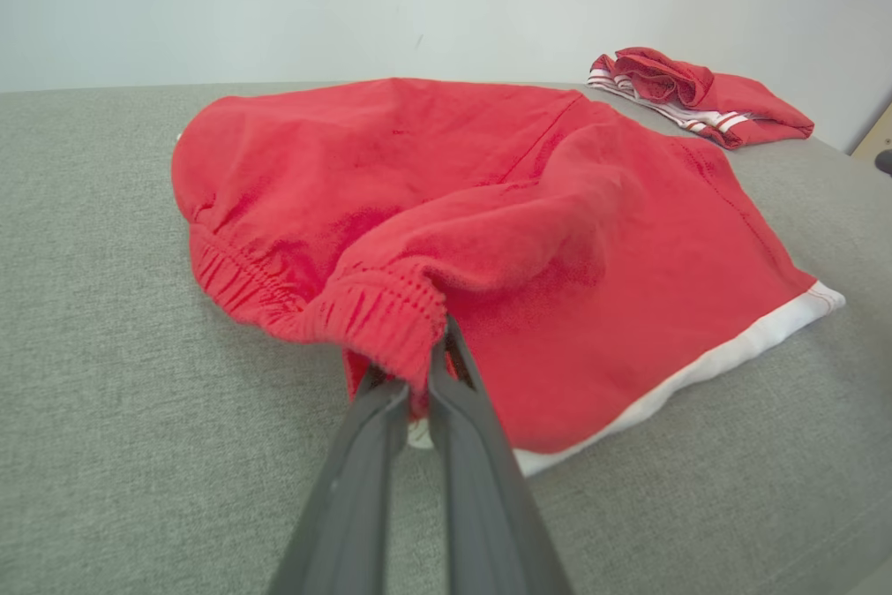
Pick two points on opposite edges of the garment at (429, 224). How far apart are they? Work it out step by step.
True span ≈ 26.1 cm
Opposite edges: (193, 120), (740, 362)
Span in the image = √((740 - 193)² + (362 - 120)²) = 598 px
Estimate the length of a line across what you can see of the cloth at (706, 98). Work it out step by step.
True span ≈ 19.2 cm
Opposite edges: (617, 58), (793, 138)
Span in the image = √((793 - 617)² + (138 - 58)²) = 193 px
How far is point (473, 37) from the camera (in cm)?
55.8
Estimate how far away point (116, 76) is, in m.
0.448
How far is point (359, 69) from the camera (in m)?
0.534
